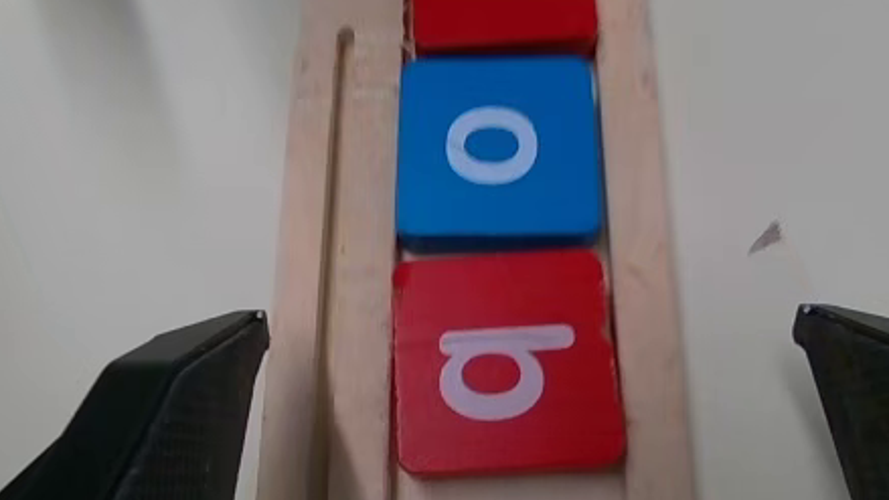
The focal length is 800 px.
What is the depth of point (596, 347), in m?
0.12
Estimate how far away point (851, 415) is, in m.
0.09
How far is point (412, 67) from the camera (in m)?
0.14
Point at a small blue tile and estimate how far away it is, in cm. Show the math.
Location: (497, 144)
Edge pixels: (399, 153), (600, 153)
Size in pixels = 600 - 399 = 201 px
True size ≈ 3.3 cm
Depth = focal length · true size / size in pixels = 800 · 3.3 / 201 = 13.1 cm
